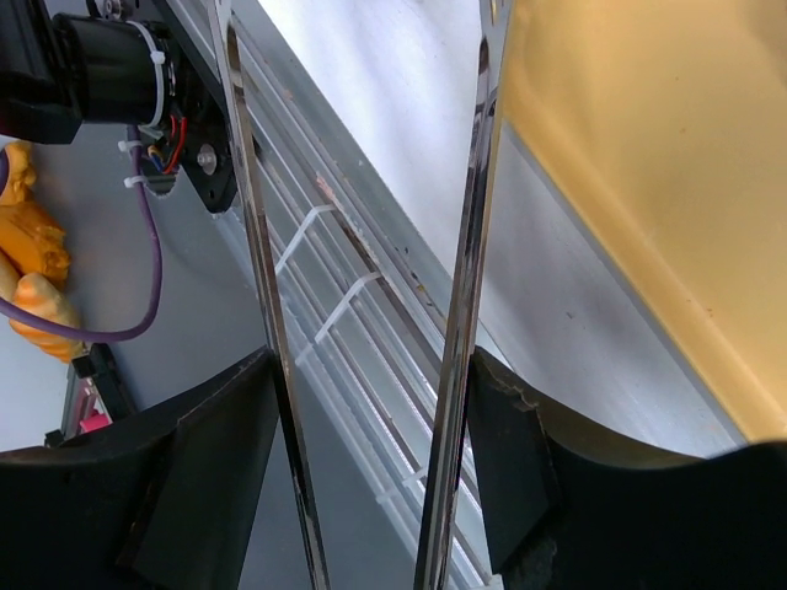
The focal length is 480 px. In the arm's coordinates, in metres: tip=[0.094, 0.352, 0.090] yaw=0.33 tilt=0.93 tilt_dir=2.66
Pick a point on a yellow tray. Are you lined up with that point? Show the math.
Yellow tray: at (648, 103)
Where the gripper would land, going straight down: (501, 306)
Offset right in the image ≈ 0.050 m
Offset up in the image ≈ 0.076 m
Image right, in the arm's axes = (cos(yaw), sin(yaw)) = (cos(0.33), sin(0.33)) = (0.946, 0.324)
Image up, in the arm's axes = (-sin(yaw), cos(yaw)) = (-0.324, 0.946)
Move = offset right · image right + offset up · image up = 0.050 · (0.946, 0.324) + 0.076 · (-0.324, 0.946) = (0.023, 0.088) m
Goal = tip + move = (0.094, 0.352) + (0.023, 0.088) = (0.117, 0.440) m
Distance to move = √(0.023² + 0.088²) = 0.091 m
Lined up (within 0.02 m)? 0.091 ≥ 0.02, so no
